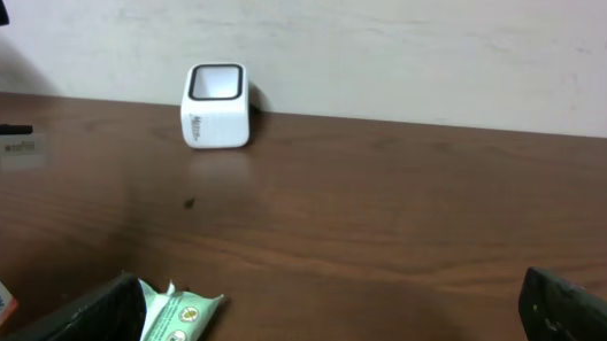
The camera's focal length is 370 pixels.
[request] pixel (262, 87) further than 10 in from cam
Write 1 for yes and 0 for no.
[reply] 1
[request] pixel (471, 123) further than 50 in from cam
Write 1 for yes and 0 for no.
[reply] 0
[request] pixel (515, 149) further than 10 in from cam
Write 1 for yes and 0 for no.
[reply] 1
